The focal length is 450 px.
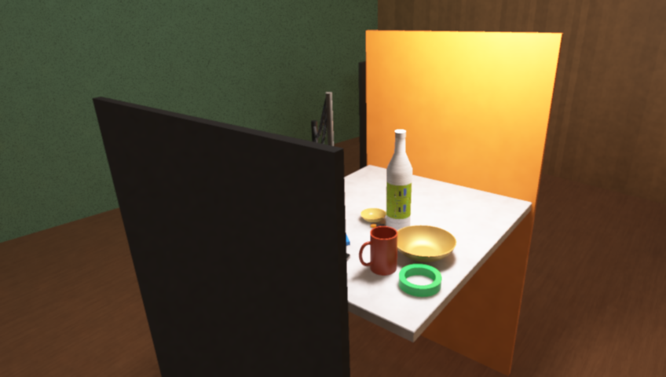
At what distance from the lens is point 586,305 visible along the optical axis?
7.150 feet

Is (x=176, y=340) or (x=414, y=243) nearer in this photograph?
(x=176, y=340)

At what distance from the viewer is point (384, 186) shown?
1.674 meters

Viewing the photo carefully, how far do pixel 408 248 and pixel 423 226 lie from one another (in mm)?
84

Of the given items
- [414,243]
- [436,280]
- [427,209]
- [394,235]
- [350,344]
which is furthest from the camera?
[350,344]

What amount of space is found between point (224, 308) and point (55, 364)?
4.991ft

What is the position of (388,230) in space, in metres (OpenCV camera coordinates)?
(0.144, 0.109, 1.162)

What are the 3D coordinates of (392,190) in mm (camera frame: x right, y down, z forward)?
(174, 6, 1310)

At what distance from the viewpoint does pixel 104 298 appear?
237.8cm

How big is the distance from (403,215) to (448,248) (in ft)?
0.582

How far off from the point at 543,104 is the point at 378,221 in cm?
62.1

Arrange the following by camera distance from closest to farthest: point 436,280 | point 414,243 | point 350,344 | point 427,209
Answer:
point 436,280 < point 414,243 < point 427,209 < point 350,344

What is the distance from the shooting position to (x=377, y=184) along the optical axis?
1.697 meters

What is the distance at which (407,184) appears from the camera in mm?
1300

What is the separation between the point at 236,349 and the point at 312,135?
2.483ft

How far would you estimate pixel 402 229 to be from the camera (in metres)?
1.271

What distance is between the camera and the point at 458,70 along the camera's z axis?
1512mm

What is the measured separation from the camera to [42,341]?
82.14 inches

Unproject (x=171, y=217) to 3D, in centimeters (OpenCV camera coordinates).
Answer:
(-33.5, 5.9, 92.7)

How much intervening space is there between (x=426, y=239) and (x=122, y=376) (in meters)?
1.442

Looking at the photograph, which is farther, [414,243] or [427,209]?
[427,209]

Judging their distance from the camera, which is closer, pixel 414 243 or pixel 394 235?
pixel 394 235

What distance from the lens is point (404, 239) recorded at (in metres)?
1.265
